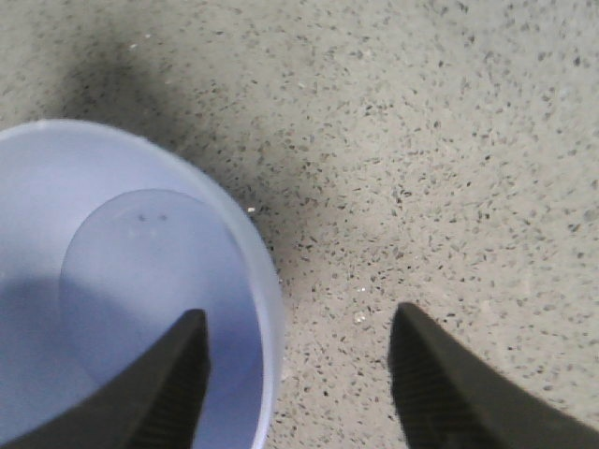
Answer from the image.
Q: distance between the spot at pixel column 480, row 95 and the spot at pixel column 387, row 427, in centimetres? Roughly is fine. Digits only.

15

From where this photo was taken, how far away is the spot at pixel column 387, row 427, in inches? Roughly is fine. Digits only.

8

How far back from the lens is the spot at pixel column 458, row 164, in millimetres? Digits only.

192

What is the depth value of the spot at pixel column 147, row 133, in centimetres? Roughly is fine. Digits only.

23

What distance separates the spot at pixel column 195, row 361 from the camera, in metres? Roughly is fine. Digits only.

0.10

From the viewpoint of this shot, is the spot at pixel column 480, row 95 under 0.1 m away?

Nope.

